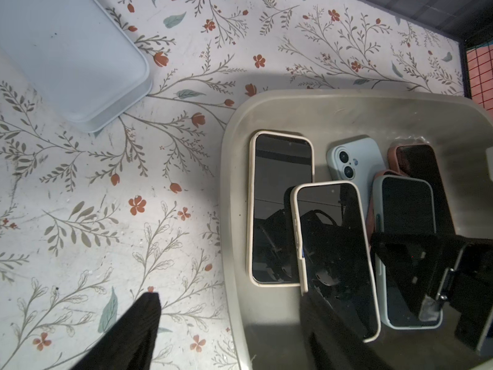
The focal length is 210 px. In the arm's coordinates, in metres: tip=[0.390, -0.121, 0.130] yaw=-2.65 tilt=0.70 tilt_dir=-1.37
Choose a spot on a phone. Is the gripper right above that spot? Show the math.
Phone: pixel (328, 217)
Spot straight below the gripper: (200, 263)
Gap right in the image: about 0.129 m
Gap up in the image: about 0.041 m
Image right, in the arm's axes = (cos(yaw), sin(yaw)) = (cos(-2.65), sin(-2.65)) = (-0.882, -0.472)
Image up, in the arm's axes = (-sin(yaw), cos(yaw)) = (0.472, -0.882)
Move = gap right * image right + gap up * image up = 0.129 * (-0.882, -0.472) + 0.041 * (0.472, -0.882) = (-0.094, -0.097) m
Target = tip + move = (0.390, -0.121) + (-0.094, -0.097) = (0.296, -0.218) m
Distance to move = sqrt((-0.094)^2 + (-0.097)^2) = 0.135 m
Lined up (within 0.02 m)? 0.135 >= 0.02, so no
